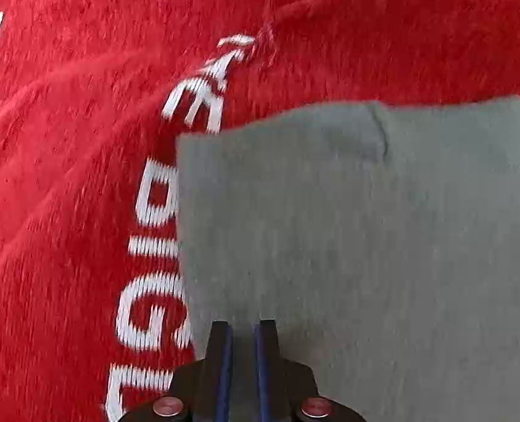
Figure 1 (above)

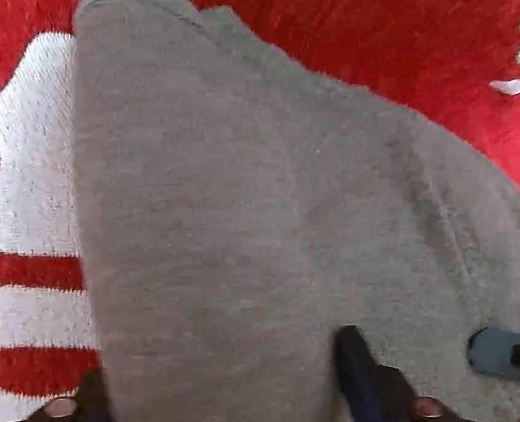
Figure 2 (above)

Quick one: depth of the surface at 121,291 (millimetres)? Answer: The camera is 95mm from the surface at 121,291.
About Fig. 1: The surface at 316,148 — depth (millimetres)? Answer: Looks like 176mm.
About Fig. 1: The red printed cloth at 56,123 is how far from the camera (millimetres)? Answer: It's roughly 199mm from the lens.
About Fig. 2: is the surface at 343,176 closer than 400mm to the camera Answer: Yes
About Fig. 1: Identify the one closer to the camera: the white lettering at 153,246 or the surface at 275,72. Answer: The white lettering at 153,246 is closer.
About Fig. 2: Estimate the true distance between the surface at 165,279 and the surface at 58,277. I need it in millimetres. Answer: ~57mm
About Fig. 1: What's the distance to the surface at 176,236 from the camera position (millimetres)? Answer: Roughly 170mm.
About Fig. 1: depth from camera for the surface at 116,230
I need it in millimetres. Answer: Roughly 166mm from the viewpoint.
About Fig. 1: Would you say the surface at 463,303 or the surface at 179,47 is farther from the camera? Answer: It's the surface at 179,47.
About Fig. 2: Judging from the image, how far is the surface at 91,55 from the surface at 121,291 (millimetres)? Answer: Roughly 81mm.
